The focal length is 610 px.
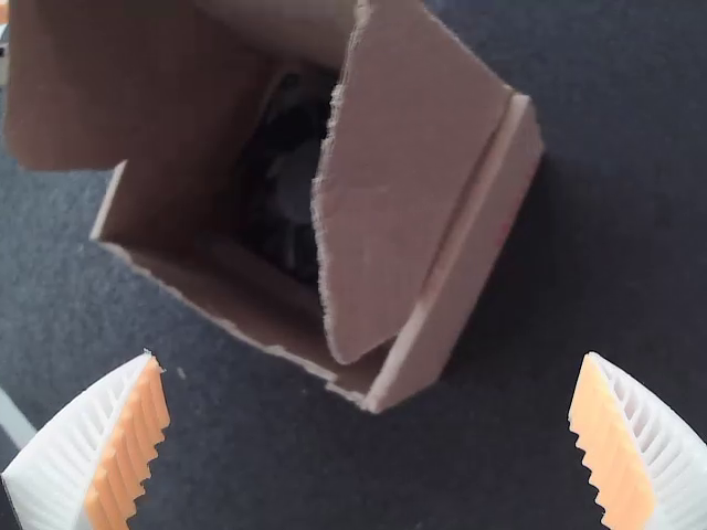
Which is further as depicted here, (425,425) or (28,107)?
(425,425)

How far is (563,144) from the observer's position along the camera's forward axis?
28.9 cm

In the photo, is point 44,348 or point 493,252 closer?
point 493,252

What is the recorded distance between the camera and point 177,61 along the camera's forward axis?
259 mm

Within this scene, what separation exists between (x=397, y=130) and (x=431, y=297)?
71 mm

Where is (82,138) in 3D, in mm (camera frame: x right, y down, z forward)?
(-122, -61, 233)

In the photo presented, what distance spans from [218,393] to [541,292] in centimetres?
19.5

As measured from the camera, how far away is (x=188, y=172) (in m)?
0.309

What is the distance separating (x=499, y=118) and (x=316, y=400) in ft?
0.611

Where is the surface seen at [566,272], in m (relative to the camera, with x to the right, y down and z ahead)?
(0.100, -0.003, 0.285)

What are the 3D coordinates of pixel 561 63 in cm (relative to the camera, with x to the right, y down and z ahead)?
(10.6, -11.5, 29.0)

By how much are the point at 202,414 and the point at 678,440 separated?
0.999ft

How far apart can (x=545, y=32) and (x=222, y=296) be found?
0.219 m

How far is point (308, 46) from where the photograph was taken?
10.57 inches

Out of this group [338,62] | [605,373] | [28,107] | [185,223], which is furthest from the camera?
[185,223]

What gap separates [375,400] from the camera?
220 mm

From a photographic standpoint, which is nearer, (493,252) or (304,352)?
(304,352)

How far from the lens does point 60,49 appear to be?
19.6cm

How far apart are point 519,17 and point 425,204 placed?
0.173 metres

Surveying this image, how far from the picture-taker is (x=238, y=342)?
34.7 cm

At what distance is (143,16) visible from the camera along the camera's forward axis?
225 millimetres

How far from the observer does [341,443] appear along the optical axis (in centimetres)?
32.0

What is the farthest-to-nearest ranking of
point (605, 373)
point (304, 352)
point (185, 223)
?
point (185, 223), point (304, 352), point (605, 373)
